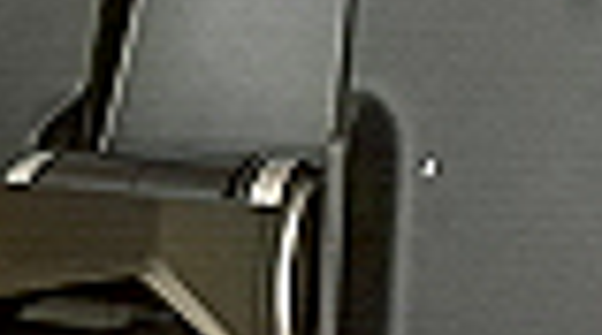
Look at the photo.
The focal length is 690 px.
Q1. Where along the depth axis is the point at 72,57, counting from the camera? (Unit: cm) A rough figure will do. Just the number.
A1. 49

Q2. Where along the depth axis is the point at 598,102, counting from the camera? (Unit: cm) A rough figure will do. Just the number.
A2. 40

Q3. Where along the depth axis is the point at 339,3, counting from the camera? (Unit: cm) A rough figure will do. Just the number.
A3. 48

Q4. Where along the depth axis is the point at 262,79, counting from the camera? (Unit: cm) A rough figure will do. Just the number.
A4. 48

